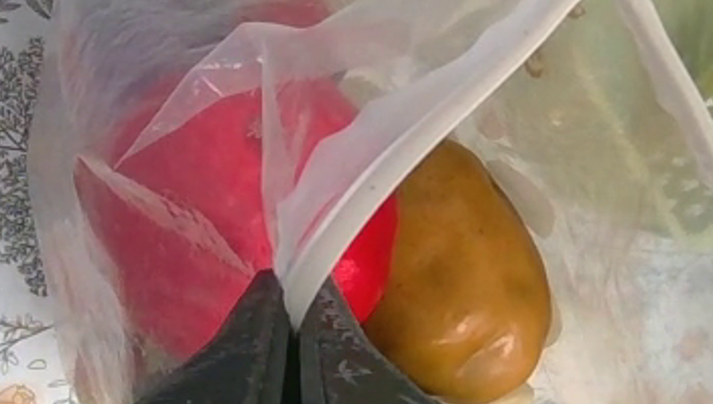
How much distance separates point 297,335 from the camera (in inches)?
4.51

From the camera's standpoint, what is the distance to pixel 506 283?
9.27 inches

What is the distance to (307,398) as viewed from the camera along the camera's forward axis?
0.304ft

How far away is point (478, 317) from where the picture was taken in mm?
235

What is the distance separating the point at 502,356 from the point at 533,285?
0.021 meters

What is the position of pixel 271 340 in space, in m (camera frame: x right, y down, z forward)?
(-0.011, 0.017, 0.109)

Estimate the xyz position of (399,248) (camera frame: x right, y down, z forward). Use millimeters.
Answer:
(11, 12, 236)

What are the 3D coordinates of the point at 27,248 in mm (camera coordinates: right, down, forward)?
(-132, 19, 341)

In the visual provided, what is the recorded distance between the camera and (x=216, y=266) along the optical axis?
177 mm

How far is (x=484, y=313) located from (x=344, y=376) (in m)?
0.143

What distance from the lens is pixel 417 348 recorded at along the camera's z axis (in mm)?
237

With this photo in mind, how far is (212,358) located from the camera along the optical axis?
101 millimetres

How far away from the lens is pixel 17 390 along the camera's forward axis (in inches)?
13.62

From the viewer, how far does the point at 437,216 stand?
236 mm
